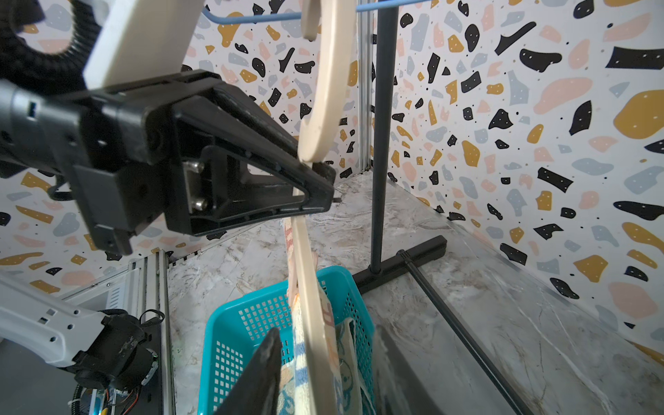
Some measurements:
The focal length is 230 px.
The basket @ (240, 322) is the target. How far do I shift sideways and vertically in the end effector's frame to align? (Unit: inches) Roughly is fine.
6 inches left, 11 inches down
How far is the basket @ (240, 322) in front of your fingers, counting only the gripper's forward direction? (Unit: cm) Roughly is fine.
23 centimetres
